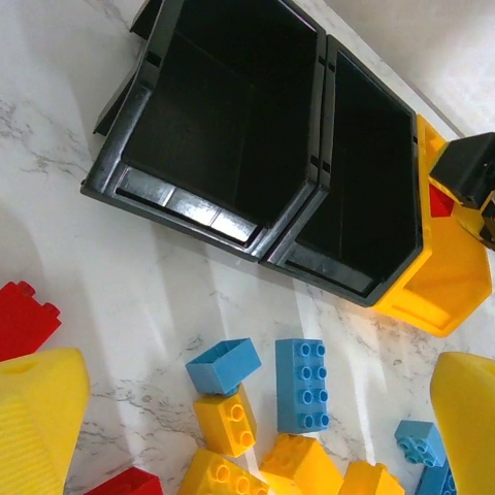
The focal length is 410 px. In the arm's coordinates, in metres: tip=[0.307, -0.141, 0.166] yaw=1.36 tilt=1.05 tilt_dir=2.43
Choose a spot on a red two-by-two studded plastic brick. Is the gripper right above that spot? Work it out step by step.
Red two-by-two studded plastic brick: pixel (10, 327)
Where the gripper would land: (66, 379)
Error right in the image ≈ -0.033 m
Error up in the image ≈ 0.022 m
Image right, in the arm's axes = (cos(yaw), sin(yaw)) = (cos(1.36), sin(1.36)) = (0.209, 0.978)
Image up, in the arm's axes = (-sin(yaw), cos(yaw)) = (-0.978, 0.209)
Move = error right · image right + error up · image up = -0.033 · (0.209, 0.978) + 0.022 · (-0.978, 0.209) = (-0.028, -0.028) m
Target = tip + move = (0.307, -0.141) + (-0.028, -0.028) = (0.279, -0.169) m
Length of the move = √((-0.028)² + (-0.028)²) = 0.040 m
Lined up (within 0.02 m)? 0.040 ≥ 0.02, so no
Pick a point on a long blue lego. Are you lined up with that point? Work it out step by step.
Long blue lego: pixel (301, 371)
Where the gripper would land: (66, 379)
Error right in the image ≈ 0.147 m
Error up in the image ≈ 0.011 m
Image right, in the arm's axes = (cos(yaw), sin(yaw)) = (cos(1.36), sin(1.36)) = (0.209, 0.978)
Image up, in the arm's axes = (-sin(yaw), cos(yaw)) = (-0.978, 0.209)
Move = error right · image right + error up · image up = 0.147 · (0.209, 0.978) + 0.011 · (-0.978, 0.209) = (0.020, 0.146) m
Target = tip + move = (0.307, -0.141) + (0.020, 0.146) = (0.327, 0.005) m
Length of the move = √(0.020² + 0.146²) = 0.147 m
Lined up (within 0.02 m)? 0.147 ≥ 0.02, so no
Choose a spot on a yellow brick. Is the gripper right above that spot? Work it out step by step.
Yellow brick: pixel (296, 468)
Where the gripper would land: (66, 379)
Error right in the image ≈ 0.134 m
Error up in the image ≈ -0.048 m
Image right, in the arm's axes = (cos(yaw), sin(yaw)) = (cos(1.36), sin(1.36)) = (0.209, 0.978)
Image up, in the arm's axes = (-sin(yaw), cos(yaw)) = (-0.978, 0.209)
Move = error right · image right + error up · image up = 0.134 · (0.209, 0.978) + (-0.048) · (-0.978, 0.209) = (0.075, 0.121) m
Target = tip + move = (0.307, -0.141) + (0.075, 0.121) = (0.382, -0.020) m
Length of the move = √(0.075² + 0.121²) = 0.142 m
Lined up (within 0.02 m)? 0.142 ≥ 0.02, so no
